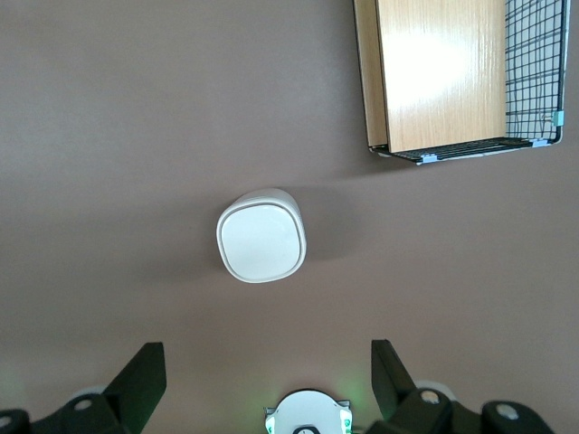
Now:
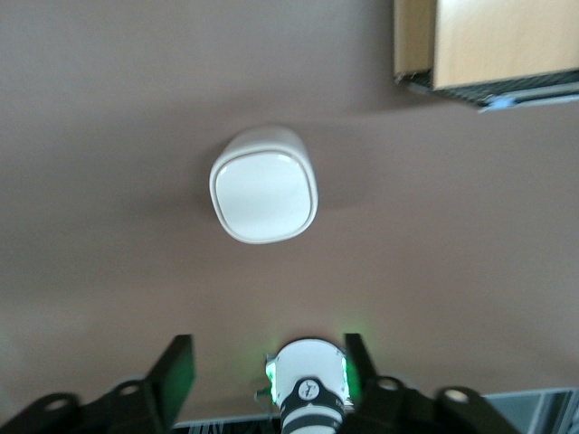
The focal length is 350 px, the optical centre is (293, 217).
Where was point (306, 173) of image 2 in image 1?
[295, 221]
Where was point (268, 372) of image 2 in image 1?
[267, 427]
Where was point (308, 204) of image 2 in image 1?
[297, 247]
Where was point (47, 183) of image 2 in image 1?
[82, 238]
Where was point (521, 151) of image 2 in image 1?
[484, 207]
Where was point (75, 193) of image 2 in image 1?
[104, 246]
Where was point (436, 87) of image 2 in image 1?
[392, 151]
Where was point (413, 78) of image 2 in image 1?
[382, 149]
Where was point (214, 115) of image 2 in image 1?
[224, 180]
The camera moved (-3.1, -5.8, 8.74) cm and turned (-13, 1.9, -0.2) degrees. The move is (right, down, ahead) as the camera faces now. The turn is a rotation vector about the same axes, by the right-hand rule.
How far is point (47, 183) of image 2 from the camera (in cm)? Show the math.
In image 1: (82, 238)
Lens distortion: small
Corrected for the turn = (82, 238) rotated by (13, -1.9, 0.2) degrees = (63, 157)
Disparity in y = 157 - 183 = -26 px
Pixels from centre = 157 - 217 = -60 px
Depth = (focal length * move down - pixels from centre * move ahead) / disparity = (350 * (-5.8) - (-60) * 8.74) / (-26) = (-2030 - (-524.4)) / (-26) = -1505.6 / (-26) = 57.9 cm
